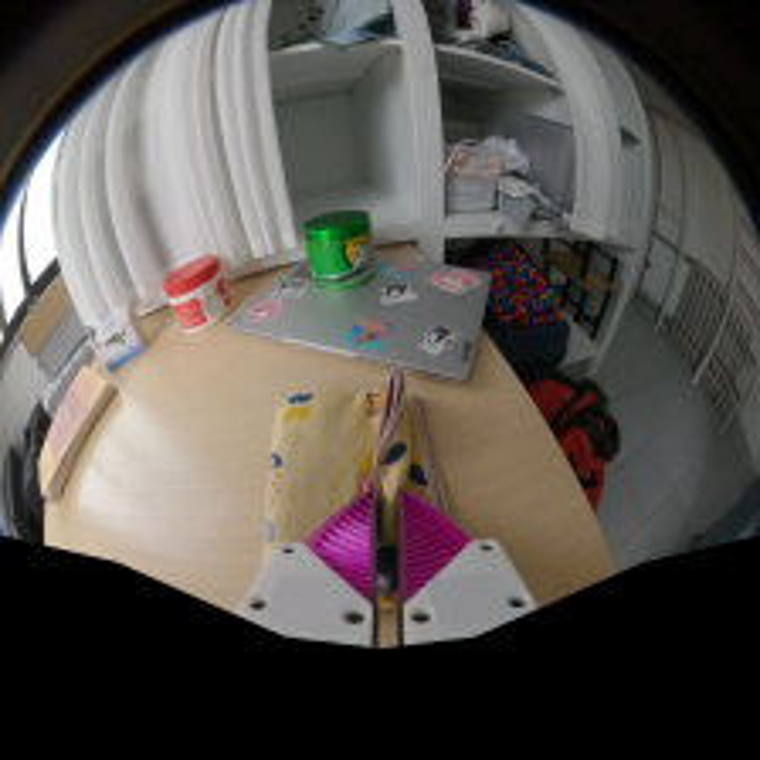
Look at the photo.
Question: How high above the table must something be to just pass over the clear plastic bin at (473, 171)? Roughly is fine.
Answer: about 18 centimetres

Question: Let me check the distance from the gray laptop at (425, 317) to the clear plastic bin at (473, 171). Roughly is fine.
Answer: about 37 centimetres

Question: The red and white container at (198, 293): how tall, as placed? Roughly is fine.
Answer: about 9 centimetres

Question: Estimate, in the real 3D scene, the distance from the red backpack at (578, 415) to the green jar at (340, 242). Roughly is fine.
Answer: about 97 centimetres

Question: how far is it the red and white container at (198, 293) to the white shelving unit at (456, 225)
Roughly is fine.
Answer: about 46 centimetres

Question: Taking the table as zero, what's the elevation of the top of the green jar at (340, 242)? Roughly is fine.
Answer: about 10 centimetres

